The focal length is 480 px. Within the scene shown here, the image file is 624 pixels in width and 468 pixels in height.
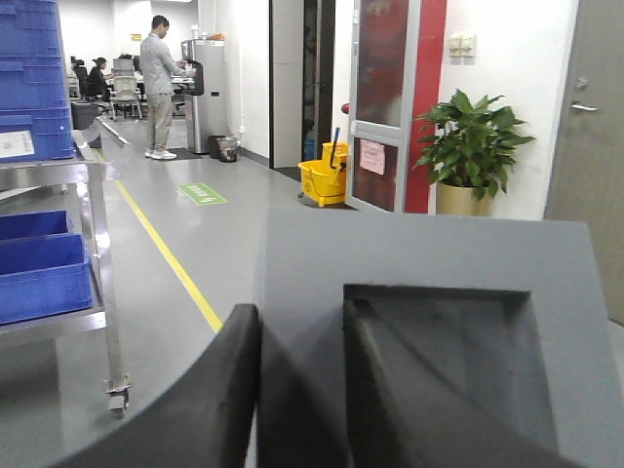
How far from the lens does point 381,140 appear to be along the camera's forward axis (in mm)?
3283

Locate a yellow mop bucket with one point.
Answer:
(324, 182)

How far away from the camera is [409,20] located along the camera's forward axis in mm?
2967

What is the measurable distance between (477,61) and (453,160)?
68.3 cm

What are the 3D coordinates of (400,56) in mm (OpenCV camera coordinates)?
(632, -1009, 3105)

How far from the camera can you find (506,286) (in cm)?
14.3

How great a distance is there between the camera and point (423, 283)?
13.7cm

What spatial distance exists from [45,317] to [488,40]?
256.6 cm

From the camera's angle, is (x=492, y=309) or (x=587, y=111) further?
(x=587, y=111)

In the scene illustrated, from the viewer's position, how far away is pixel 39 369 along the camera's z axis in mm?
1902

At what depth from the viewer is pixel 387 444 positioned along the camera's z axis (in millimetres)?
75

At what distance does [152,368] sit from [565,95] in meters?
2.289

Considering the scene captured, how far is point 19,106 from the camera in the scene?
1459mm

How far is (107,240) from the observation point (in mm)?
1511

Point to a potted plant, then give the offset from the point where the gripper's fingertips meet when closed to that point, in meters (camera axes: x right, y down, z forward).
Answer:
(475, 146), offset (0.911, -0.380, 2.421)

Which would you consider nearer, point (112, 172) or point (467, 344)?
point (467, 344)

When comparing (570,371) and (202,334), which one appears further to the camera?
(202,334)

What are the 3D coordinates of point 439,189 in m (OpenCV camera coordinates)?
(0.793, -0.137, 2.786)

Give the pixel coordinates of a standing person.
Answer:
(156, 88)

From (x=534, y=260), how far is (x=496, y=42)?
2.903 meters
